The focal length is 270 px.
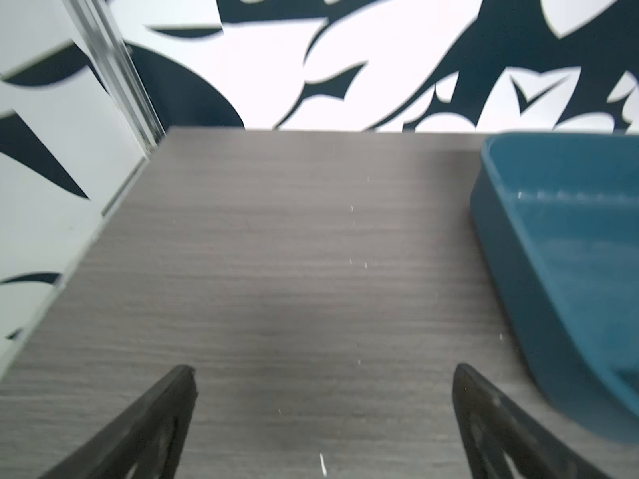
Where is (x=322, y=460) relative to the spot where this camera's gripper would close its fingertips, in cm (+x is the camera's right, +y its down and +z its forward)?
(0.2, 8.2, 7.5)

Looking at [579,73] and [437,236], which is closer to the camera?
[437,236]

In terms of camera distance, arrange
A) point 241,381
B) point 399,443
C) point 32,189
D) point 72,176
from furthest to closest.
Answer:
1. point 72,176
2. point 32,189
3. point 241,381
4. point 399,443

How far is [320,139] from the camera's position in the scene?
403mm

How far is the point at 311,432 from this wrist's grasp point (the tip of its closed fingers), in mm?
110

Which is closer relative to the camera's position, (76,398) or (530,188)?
(76,398)

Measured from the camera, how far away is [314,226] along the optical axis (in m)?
0.295

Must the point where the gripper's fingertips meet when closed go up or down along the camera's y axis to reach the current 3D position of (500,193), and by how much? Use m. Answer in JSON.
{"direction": "up", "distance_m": 0.082}

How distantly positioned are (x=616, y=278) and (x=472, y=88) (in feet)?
0.933

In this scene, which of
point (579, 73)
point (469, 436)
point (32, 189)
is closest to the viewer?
point (469, 436)

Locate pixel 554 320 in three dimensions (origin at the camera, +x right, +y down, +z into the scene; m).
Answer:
(0.138, 0.044, 0.160)

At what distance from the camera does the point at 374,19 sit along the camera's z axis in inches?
13.13

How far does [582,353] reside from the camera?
14.2cm

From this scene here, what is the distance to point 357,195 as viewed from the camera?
1.070ft

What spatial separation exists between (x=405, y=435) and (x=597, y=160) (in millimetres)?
318

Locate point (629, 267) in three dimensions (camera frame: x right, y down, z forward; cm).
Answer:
(28.7, 2.4, 25.1)

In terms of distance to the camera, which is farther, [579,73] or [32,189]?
[579,73]

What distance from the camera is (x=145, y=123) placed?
0.412m

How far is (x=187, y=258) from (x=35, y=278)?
183 millimetres

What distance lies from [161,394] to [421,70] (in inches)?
17.28

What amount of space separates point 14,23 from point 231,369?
0.389 meters

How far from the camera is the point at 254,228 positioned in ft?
0.960

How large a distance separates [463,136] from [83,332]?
0.505 meters

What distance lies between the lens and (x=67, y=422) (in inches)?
7.25

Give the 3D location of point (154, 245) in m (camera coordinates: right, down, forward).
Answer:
(-0.173, 0.005, 0.279)

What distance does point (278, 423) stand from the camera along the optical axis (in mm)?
183

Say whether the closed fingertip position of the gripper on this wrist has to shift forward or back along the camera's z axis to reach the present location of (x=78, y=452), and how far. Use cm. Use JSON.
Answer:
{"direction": "back", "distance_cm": 3.3}
